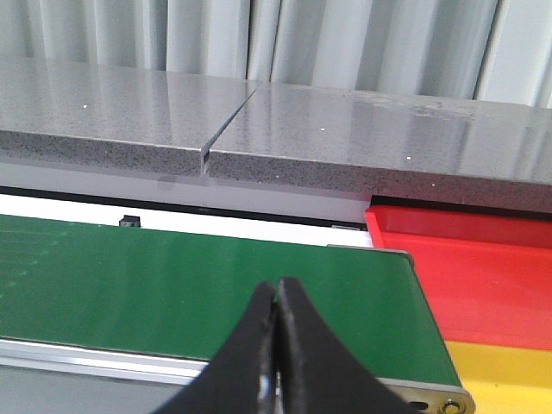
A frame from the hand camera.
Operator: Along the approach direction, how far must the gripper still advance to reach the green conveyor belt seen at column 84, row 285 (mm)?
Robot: 172 millimetres.
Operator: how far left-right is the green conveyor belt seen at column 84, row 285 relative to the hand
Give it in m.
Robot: Left by 0.14 metres.
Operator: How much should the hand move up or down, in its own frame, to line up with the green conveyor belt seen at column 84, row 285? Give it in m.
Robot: Down by 0.10 metres.
